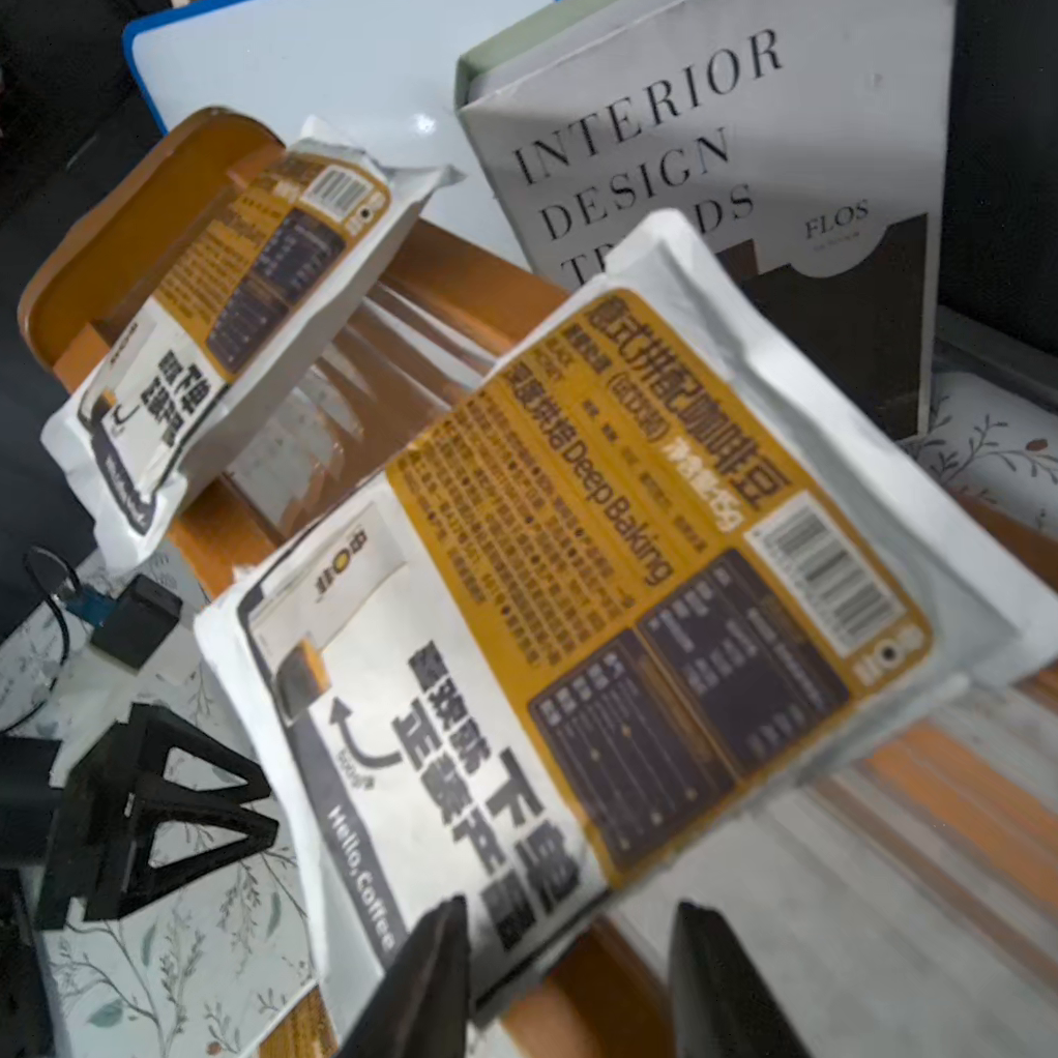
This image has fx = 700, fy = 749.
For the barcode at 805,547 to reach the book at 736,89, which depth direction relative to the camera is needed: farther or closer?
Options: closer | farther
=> farther
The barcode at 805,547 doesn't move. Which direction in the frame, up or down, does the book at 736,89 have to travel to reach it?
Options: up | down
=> down
